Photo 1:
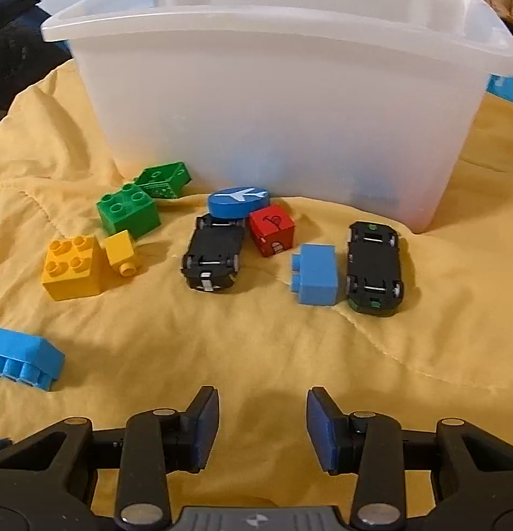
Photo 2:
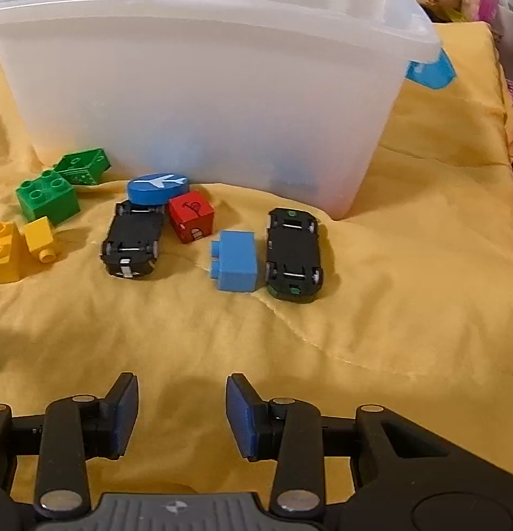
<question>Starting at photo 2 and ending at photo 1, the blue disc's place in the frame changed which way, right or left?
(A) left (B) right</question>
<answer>(B) right</answer>
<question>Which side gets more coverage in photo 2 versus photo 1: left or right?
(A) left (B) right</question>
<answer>(B) right</answer>
